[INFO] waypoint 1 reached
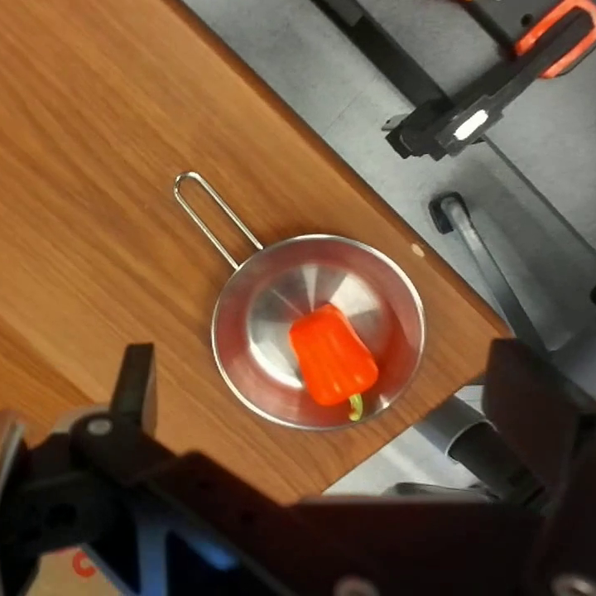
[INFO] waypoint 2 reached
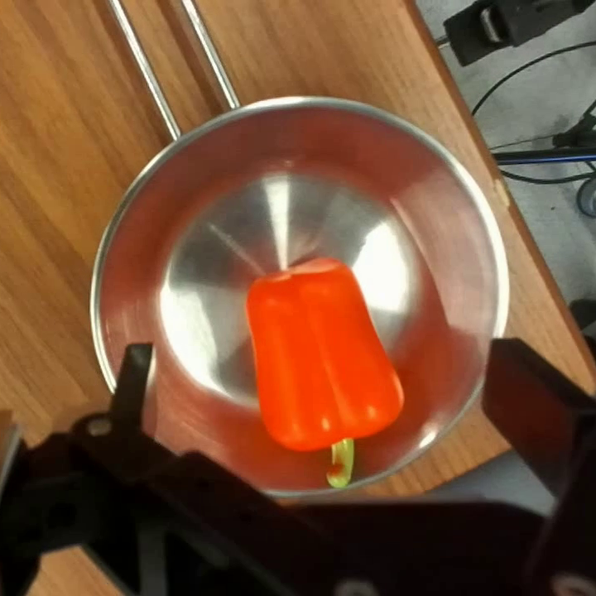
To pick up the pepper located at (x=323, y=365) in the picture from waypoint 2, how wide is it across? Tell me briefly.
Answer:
0.044 m or so.
